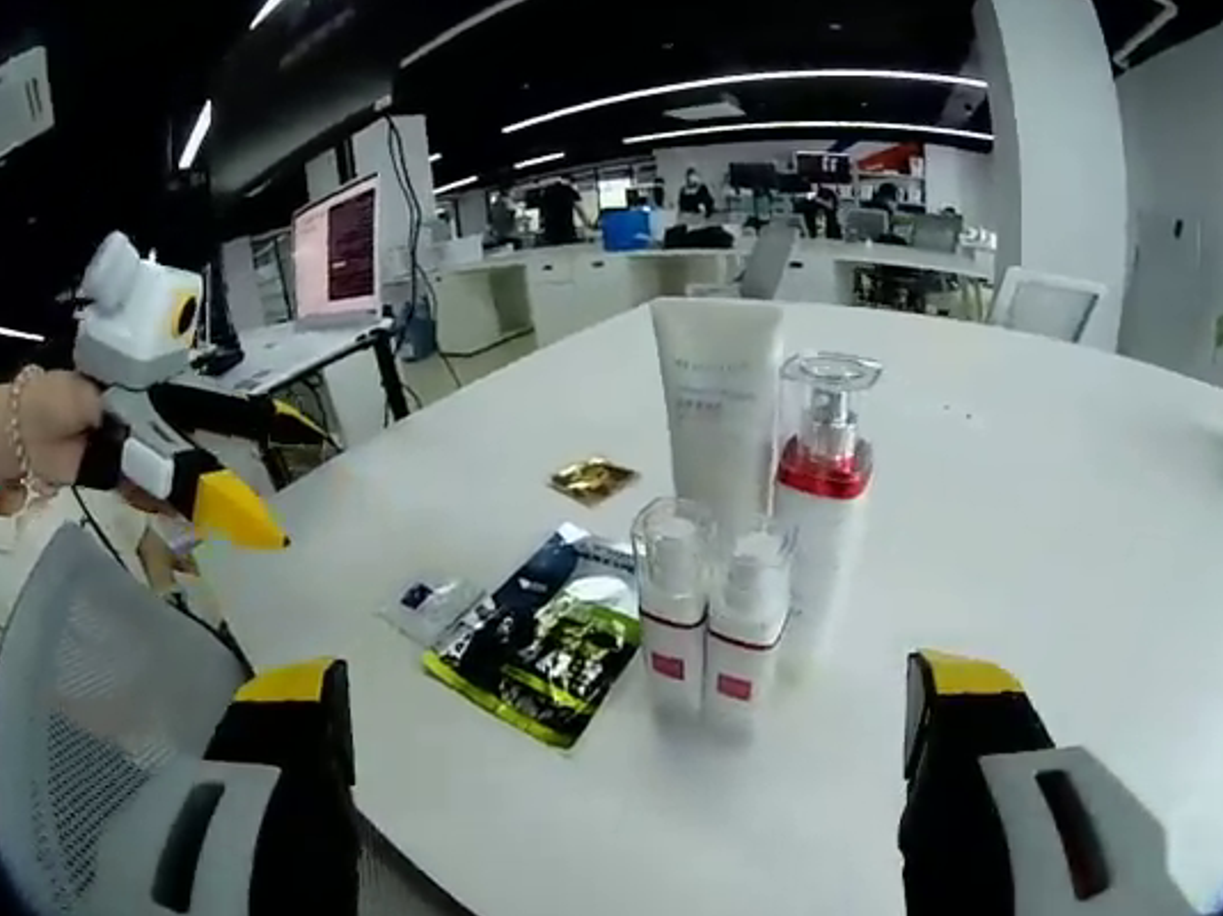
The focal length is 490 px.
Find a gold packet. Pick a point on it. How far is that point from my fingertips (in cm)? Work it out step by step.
Where the fingertips would meet: pixel (667, 648), depth ≈ 12.8 cm
Gold packet: pixel (592, 482), depth ≈ 44.6 cm
Ahead = object depth - fingertip depth = 44.6 - 12.8 = 31.8 cm
Right of the fingertips ≈ -4.4 cm
Down from the fingertips ≈ -2.7 cm
Total distance = sqrt(ahead^2 + right^2 + down^2) = sqrt(31.8^2 + (-4.4)^2 + (-2.7)^2) = 32.2 cm
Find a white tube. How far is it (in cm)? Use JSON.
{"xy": [717, 346], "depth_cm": 19.6}
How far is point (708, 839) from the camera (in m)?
0.16
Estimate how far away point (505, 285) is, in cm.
370.6
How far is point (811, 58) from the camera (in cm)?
320.7
